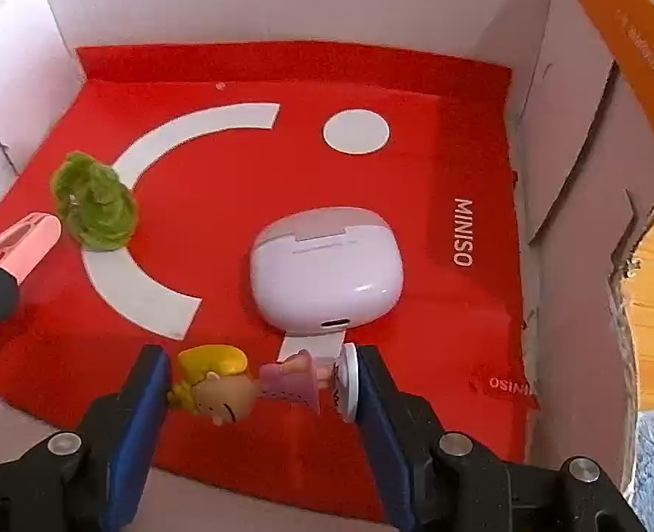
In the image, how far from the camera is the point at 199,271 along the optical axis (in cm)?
17.2

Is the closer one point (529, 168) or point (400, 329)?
point (400, 329)

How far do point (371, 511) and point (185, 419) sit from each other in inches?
2.61

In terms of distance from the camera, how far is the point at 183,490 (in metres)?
0.11

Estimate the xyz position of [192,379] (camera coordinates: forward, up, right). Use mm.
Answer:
(108, -29, -33)

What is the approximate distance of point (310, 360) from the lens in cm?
11.0

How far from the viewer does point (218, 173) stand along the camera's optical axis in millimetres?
202

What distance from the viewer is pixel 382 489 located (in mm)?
85

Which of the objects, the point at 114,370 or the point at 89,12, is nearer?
the point at 114,370

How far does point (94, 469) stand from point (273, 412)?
0.251 feet

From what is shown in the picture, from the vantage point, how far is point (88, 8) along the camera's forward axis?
203 mm

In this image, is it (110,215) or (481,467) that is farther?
(110,215)

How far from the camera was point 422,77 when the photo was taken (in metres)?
0.22

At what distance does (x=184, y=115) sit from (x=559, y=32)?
0.630 ft

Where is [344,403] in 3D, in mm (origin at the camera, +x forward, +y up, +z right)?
(106, -33, 5)

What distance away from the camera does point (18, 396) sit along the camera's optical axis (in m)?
0.14

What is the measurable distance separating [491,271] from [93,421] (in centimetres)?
14.5

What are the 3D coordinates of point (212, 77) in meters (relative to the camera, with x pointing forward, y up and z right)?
(0.235, 0.107, -0.063)

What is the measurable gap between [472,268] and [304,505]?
0.10m

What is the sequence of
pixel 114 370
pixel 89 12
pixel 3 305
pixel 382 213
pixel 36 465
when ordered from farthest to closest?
pixel 89 12 > pixel 382 213 > pixel 114 370 > pixel 3 305 > pixel 36 465

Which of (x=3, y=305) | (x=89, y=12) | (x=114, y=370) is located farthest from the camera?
(x=89, y=12)

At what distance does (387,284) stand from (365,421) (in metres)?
0.05

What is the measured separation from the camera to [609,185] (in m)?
0.12
